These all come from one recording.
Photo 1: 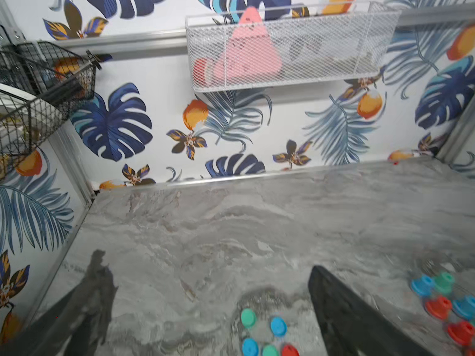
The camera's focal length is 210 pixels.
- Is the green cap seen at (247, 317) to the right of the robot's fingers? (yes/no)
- Yes
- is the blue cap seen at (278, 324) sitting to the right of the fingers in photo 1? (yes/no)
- Yes
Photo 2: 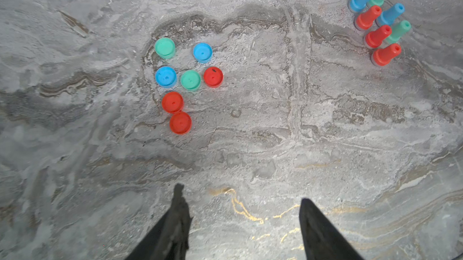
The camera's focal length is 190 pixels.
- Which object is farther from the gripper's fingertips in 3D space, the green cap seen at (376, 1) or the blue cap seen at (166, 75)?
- The green cap
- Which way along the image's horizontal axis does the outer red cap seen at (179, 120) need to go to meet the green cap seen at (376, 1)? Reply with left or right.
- Right
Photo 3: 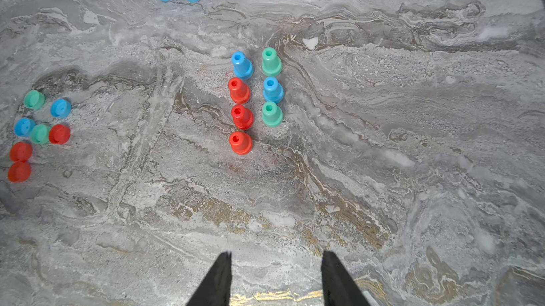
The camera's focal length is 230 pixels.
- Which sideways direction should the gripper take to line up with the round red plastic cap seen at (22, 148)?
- Left
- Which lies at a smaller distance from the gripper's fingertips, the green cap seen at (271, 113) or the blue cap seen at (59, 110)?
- The green cap
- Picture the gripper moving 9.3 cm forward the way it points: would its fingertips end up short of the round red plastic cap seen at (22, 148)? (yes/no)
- Yes
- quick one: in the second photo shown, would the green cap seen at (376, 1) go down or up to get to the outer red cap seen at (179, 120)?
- Down
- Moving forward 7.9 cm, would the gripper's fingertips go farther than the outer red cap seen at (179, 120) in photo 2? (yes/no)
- No
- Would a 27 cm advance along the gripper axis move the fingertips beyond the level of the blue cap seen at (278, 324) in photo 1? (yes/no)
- Yes
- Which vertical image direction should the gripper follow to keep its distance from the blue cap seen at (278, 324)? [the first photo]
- Up
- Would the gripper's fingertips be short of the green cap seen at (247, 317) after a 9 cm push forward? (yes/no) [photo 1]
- Yes
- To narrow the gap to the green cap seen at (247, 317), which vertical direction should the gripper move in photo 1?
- Down
